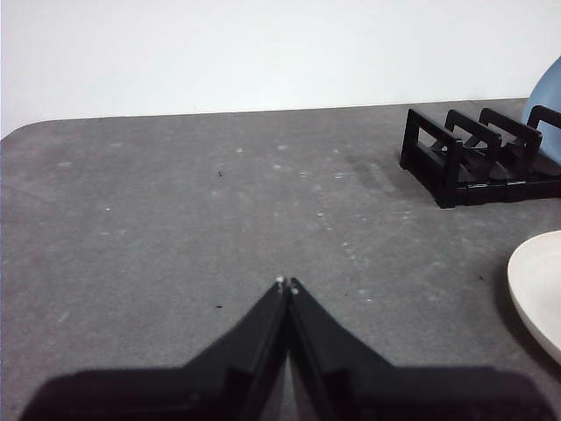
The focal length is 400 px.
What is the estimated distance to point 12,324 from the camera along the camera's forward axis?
29.2 centimetres

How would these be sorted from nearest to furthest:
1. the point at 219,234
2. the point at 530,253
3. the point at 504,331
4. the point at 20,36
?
the point at 504,331 < the point at 530,253 < the point at 219,234 < the point at 20,36

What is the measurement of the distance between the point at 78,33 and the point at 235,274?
1.790 ft

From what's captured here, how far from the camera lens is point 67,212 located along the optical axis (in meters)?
0.427

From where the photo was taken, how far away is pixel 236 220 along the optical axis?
41.4 cm

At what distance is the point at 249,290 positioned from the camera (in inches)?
12.72

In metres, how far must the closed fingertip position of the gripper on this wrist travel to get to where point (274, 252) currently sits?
0.235

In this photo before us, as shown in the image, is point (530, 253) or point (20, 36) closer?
point (530, 253)

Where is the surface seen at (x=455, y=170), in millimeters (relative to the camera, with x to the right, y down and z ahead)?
(177, -43, 420)

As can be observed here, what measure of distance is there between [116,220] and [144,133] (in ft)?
0.883

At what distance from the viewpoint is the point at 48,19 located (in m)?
0.632

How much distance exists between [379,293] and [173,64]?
55.8cm

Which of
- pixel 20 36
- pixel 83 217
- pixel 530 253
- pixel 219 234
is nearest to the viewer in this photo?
pixel 530 253

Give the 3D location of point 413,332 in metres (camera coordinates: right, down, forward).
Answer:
(0.090, 0.087, 0.285)

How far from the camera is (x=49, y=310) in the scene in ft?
0.997

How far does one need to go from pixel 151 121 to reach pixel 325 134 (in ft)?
0.999

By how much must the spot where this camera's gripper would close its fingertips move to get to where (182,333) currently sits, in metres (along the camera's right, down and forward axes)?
(-0.074, 0.060, 0.152)

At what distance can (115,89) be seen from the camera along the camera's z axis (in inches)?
27.30

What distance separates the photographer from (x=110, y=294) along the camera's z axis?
319 mm

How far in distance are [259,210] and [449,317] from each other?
218 millimetres

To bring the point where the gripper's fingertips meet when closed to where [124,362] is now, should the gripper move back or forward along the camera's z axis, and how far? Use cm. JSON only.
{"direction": "forward", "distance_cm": 13.1}

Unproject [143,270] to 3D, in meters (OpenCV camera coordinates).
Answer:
(-0.124, 0.051, 0.345)

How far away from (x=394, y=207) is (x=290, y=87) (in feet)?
1.282

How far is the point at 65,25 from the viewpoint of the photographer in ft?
2.098

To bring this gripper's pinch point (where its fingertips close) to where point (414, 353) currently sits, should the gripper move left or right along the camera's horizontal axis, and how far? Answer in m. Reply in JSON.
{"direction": "right", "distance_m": 0.086}

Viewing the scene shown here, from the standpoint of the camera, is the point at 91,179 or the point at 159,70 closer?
the point at 91,179

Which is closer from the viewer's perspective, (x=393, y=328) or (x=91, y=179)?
(x=393, y=328)
